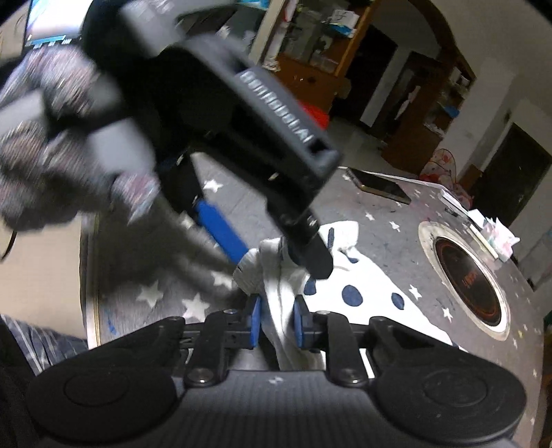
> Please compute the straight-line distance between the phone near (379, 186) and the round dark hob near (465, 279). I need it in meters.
0.266 meters
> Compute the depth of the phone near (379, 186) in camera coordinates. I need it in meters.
0.499 meters
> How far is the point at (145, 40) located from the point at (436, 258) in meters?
0.487 meters
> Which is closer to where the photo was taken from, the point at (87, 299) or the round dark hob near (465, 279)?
the point at (87, 299)
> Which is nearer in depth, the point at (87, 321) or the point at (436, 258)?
the point at (87, 321)
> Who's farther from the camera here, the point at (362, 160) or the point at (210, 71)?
the point at (362, 160)
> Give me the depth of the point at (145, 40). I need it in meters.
0.072 meters
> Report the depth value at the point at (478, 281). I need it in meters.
0.417 meters
